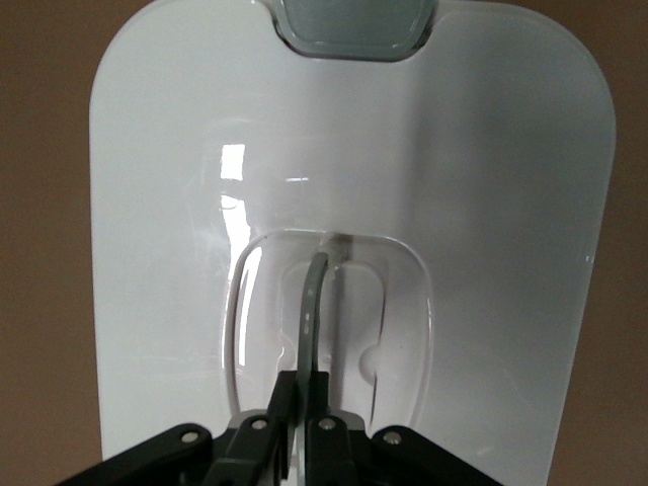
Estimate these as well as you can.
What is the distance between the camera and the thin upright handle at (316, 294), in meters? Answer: roughly 0.169 meters
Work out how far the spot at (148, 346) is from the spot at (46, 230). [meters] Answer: roughly 0.074 meters
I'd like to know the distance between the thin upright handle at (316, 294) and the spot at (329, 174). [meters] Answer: roughly 0.052 meters
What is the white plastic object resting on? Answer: The white plastic object is on a brown surface.
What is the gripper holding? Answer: A thin grey strip, like a handle
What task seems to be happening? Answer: Gripping or lifting a handle
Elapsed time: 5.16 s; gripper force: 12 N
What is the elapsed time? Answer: The elapsed time is 5.16 s.
